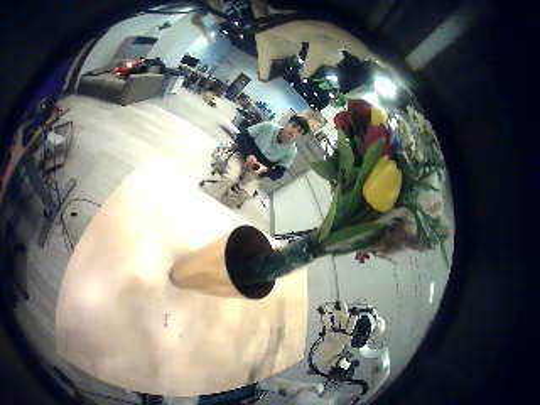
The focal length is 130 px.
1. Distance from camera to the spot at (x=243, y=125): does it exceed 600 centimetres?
No
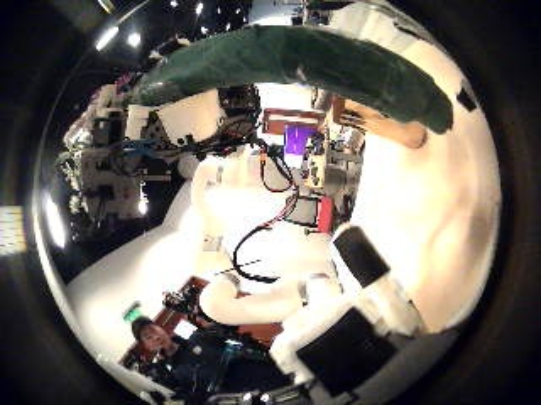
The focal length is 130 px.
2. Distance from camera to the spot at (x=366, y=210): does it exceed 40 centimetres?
Yes
